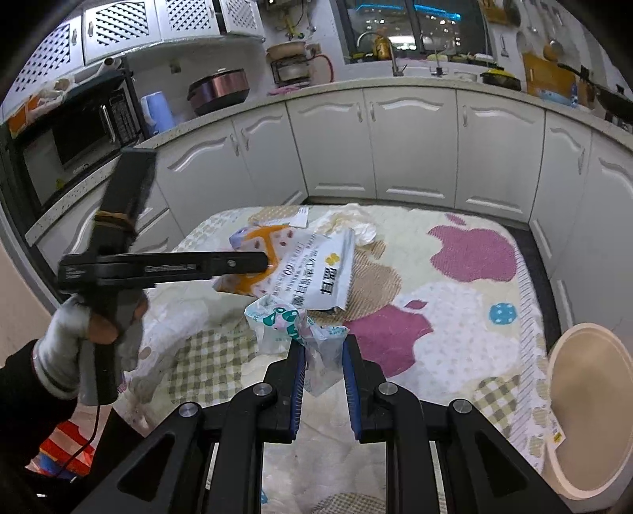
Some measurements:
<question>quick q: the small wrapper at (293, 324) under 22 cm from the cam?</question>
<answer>Yes</answer>
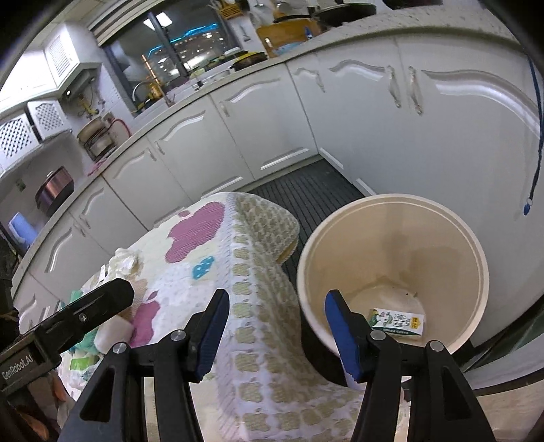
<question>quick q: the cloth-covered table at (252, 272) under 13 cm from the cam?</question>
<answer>No</answer>
